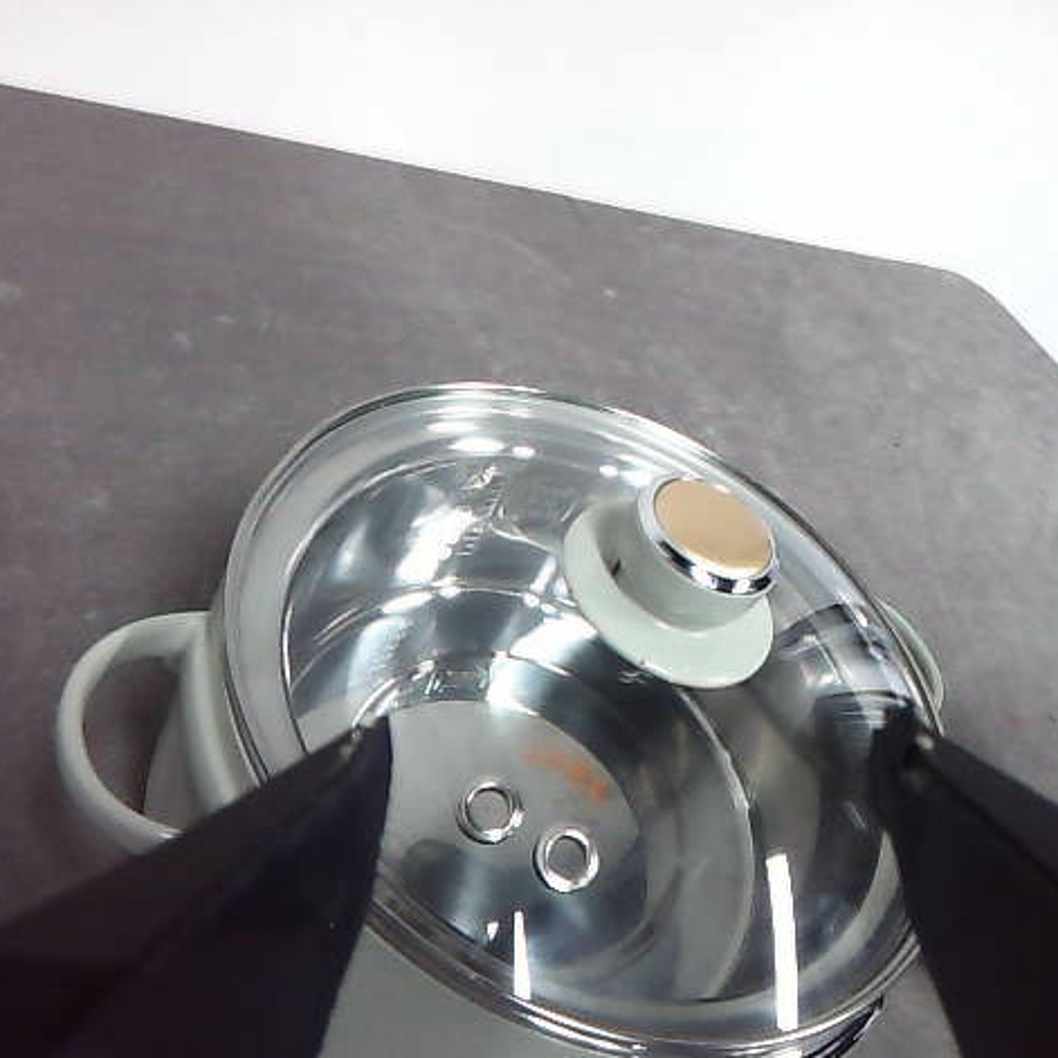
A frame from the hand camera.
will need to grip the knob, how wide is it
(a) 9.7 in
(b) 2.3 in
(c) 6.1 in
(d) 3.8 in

(b) 2.3 in

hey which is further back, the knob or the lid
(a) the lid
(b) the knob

(a) the lid

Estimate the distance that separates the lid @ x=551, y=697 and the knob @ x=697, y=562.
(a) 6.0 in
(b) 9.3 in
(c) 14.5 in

(a) 6.0 in

